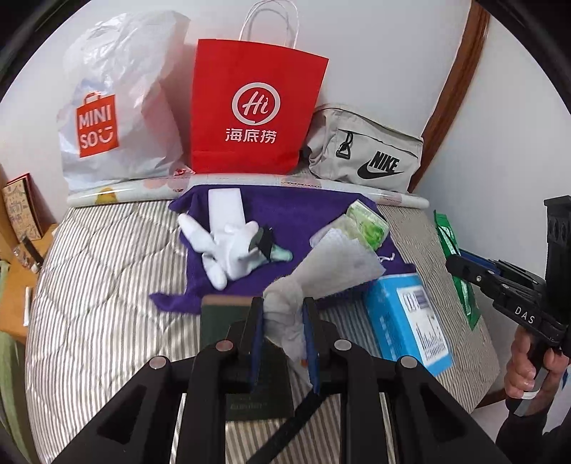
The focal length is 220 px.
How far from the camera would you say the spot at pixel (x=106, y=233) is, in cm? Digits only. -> 27.1
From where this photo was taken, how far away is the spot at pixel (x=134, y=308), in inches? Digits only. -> 8.8
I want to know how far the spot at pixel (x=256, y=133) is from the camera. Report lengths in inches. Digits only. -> 14.6
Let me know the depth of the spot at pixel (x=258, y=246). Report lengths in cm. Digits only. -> 27.0
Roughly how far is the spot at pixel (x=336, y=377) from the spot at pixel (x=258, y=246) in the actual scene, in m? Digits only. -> 0.217
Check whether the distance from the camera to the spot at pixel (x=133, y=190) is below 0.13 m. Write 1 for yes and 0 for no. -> 0
